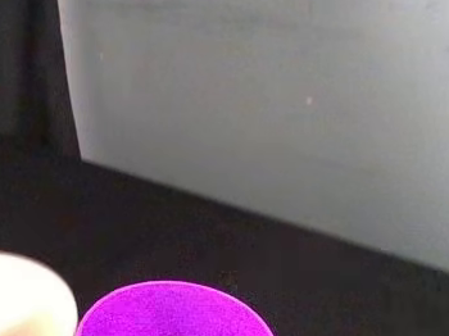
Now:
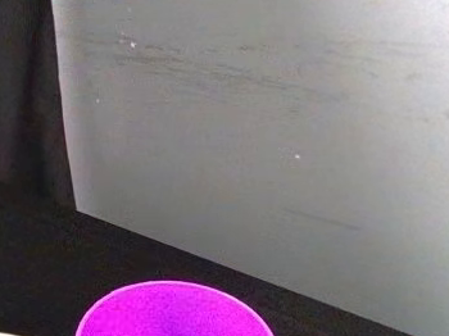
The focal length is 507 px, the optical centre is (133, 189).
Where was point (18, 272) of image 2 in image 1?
[19, 215]
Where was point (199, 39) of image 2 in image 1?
out of view
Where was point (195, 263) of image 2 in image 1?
[202, 203]
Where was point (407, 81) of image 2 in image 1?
[425, 12]
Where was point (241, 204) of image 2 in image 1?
[251, 154]
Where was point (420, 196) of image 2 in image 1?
[438, 136]
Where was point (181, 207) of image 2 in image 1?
[189, 160]
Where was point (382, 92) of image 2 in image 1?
[399, 26]
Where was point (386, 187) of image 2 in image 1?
[402, 128]
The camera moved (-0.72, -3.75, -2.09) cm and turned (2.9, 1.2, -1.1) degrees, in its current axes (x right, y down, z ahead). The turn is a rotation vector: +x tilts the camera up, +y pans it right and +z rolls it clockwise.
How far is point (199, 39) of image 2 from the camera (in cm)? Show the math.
Match in image 1: out of view, so can't triangulate
Depth ≈ 80.1 cm
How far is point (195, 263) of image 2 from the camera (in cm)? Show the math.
Match in image 1: (202, 203)
Lens distortion: small
Without the rotation = (202, 203) rotated by (-2.9, -1.2, 1.1) degrees = (191, 230)
Disparity in y = 230 - 263 = -33 px
Pixels from centre = 230 - 189 = 41 px
Depth = (focal length × move down - pixels from centre × move ahead) / disparity = (507 × (-3.75) - 41 × (-2.09)) / (-33) = (-1901.25 - (-85.69)) / (-33) = -1815.56 / (-33) = 55.0 cm
